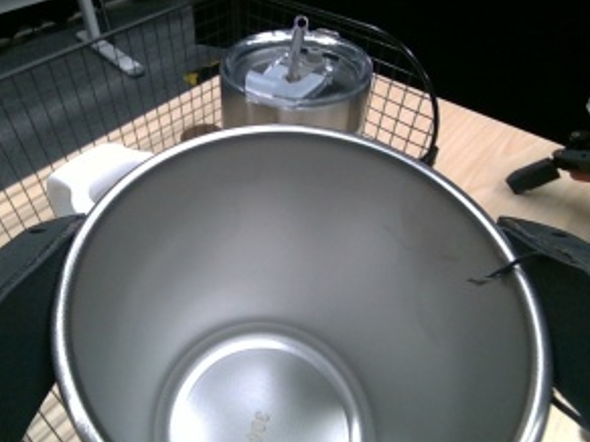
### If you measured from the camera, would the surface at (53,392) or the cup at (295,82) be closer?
The cup at (295,82).

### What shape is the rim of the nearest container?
Round

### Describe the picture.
A gripper holds an open stainless steel cup close to the camera, with a lidded metal tumbler and a black wire basket behind it on a light wooden table.

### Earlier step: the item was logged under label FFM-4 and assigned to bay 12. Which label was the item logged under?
FFM-4

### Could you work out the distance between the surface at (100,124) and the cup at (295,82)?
Approx. 1456 mm.

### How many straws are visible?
One

